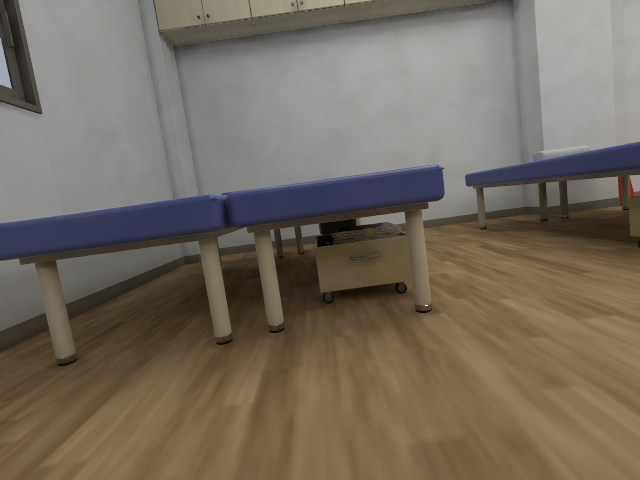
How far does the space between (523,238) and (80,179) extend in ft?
8.370

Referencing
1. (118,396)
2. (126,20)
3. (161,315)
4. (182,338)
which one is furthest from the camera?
(126,20)

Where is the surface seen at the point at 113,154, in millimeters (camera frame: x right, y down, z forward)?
(-1302, -539, 2215)

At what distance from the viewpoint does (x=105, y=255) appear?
1.996 meters

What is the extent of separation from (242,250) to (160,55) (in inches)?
70.74

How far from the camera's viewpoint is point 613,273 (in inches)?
48.76

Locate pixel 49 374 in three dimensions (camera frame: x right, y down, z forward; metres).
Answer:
(-0.786, 0.391, 1.021)

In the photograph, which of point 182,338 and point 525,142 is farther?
point 525,142

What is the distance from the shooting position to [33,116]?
1.607 metres

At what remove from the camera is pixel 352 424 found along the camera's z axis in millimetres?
610

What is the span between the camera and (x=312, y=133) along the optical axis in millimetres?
3286

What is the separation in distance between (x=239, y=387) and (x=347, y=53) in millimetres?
3191

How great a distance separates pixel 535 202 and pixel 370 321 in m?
2.882

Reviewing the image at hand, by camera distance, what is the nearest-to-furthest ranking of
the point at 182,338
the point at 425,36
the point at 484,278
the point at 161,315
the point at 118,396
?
1. the point at 118,396
2. the point at 182,338
3. the point at 484,278
4. the point at 161,315
5. the point at 425,36

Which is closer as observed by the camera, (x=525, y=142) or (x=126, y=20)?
(x=126, y=20)

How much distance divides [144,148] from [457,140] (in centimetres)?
270.5

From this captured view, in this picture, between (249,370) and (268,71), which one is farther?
(268,71)

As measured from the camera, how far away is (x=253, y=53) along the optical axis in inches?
126.20

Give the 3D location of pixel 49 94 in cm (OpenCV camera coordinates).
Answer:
(-133.0, -71.5, 172.7)

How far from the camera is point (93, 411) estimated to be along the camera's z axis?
77.6cm

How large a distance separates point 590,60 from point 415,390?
11.676 feet

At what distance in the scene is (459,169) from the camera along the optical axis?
333.1 centimetres

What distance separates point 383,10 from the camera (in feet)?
10.045
